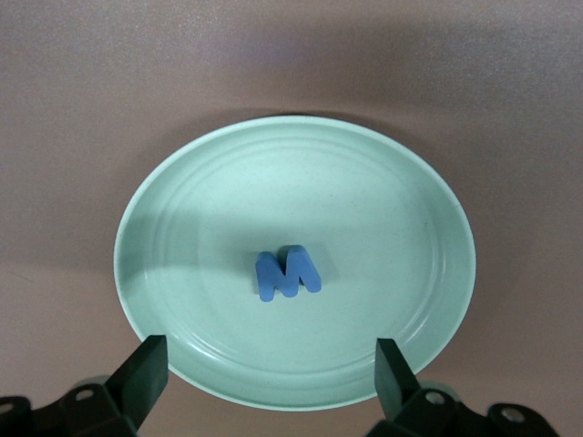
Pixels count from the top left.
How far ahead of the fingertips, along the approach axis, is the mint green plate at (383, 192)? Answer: 36 mm.
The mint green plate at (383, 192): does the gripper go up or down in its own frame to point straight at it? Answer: Up.
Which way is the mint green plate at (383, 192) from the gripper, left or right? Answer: Right.
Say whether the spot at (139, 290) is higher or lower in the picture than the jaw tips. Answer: Higher.
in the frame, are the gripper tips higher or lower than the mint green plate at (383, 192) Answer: Lower.
